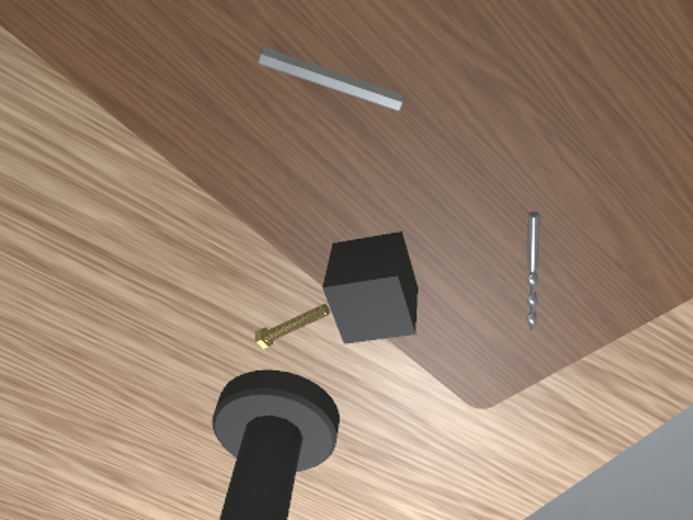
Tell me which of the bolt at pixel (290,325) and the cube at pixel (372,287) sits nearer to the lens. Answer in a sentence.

Between the bolt at pixel (290,325) and the cube at pixel (372,287), the one more in the foreground is the cube.

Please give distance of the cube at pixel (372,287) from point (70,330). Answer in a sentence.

In the real scene, the cube at pixel (372,287) and point (70,330) are separated by 9.2 inches, point to point.

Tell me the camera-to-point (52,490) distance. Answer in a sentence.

Point (52,490) has a depth from the camera of 23.6 inches.

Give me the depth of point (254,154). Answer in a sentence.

Seen from the camera, point (254,154) lies at a depth of 14.9 inches.

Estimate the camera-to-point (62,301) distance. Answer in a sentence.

Point (62,301) is at a depth of 18.2 inches.

